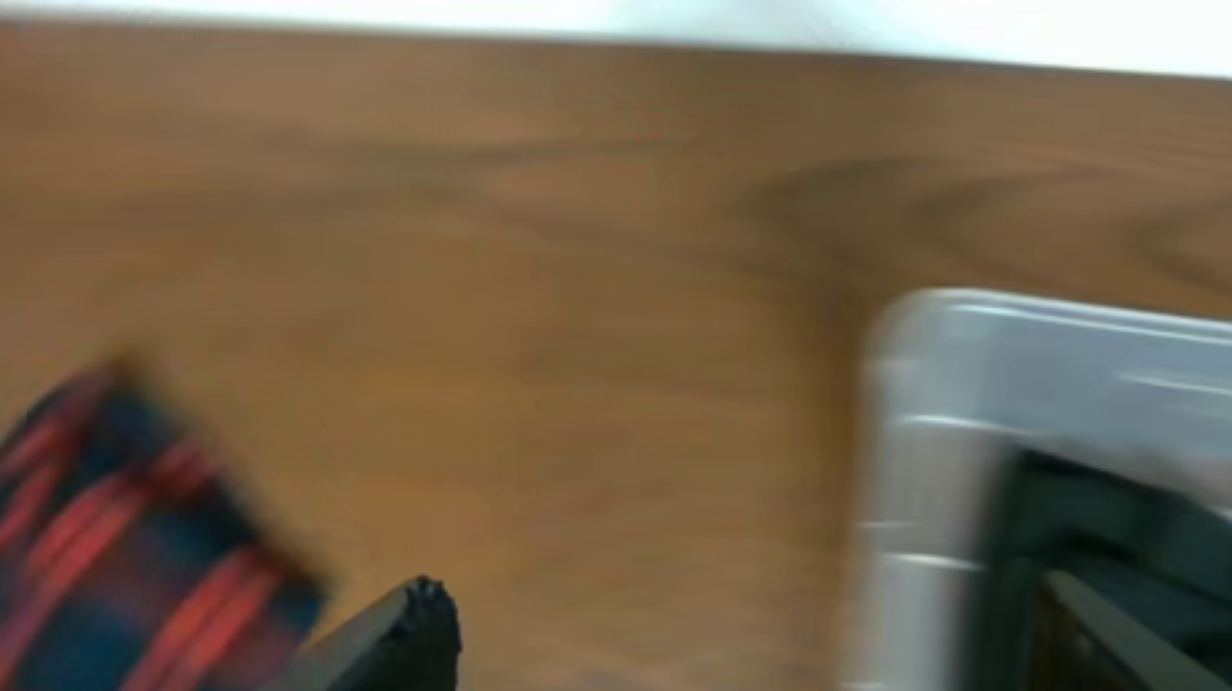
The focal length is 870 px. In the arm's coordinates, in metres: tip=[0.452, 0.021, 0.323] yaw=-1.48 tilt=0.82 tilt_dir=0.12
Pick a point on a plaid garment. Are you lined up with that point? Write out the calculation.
Plaid garment: at (89, 603)
Going straight down, the gripper lands at: (731, 641)
Offset right in the picture ≈ -0.303 m
Offset up in the picture ≈ 0.012 m
Picture right, in the arm's axes = (cos(yaw), sin(yaw)) = (cos(-1.48), sin(-1.48)) = (0.091, -0.996)
Picture up, in the arm's axes = (-sin(yaw), cos(yaw)) = (0.996, 0.091)
Move = offset right · picture right + offset up · picture up = -0.303 · (0.091, -0.996) + 0.012 · (0.996, 0.091) = (-0.016, 0.303) m
New position = tip + move = (0.452, 0.021) + (-0.016, 0.303) = (0.436, 0.324) m
Length of the move = √((-0.016)² + 0.303²) = 0.303 m
Lined up (within 0.02 m)? 0.303 ≥ 0.02, so no
